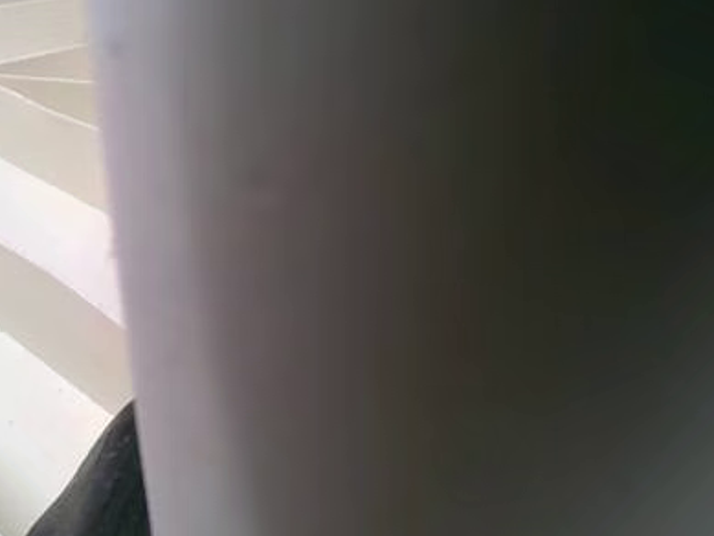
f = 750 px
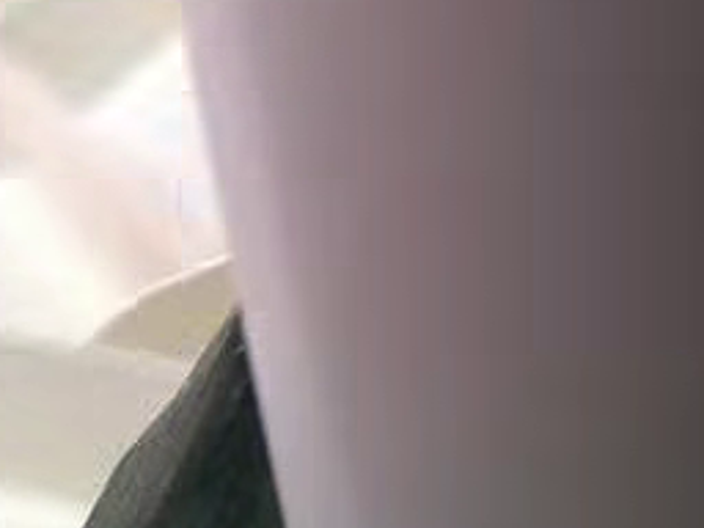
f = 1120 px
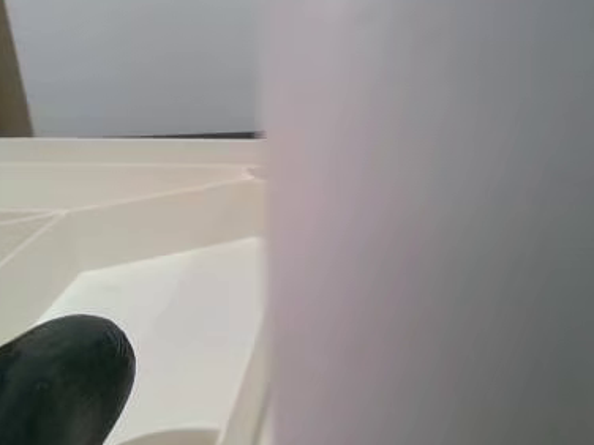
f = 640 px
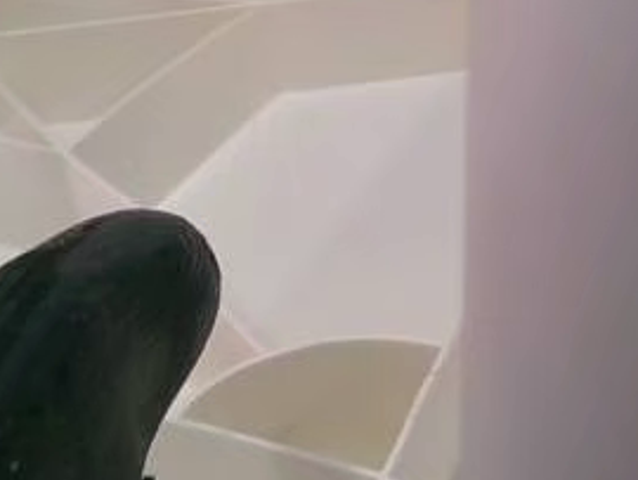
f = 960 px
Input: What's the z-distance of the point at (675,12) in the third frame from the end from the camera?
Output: 4.3 cm
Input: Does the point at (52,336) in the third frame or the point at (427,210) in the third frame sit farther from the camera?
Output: The point at (52,336) in the third frame
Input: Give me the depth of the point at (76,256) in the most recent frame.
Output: 8.4 cm
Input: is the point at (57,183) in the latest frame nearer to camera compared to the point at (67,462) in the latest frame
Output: No
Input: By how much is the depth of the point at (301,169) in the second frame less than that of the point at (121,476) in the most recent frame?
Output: 2.3 cm
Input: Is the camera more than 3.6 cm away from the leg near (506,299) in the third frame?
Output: Yes
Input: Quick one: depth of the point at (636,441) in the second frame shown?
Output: 5.5 cm
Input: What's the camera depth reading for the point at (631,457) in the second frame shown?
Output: 5.6 cm
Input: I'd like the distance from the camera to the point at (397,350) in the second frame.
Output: 5.9 cm
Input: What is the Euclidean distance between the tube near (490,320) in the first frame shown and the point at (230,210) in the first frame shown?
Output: 1.9 cm
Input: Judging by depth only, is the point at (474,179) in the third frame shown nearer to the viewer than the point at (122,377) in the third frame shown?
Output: Yes
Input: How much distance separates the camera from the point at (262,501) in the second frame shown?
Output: 6.7 cm
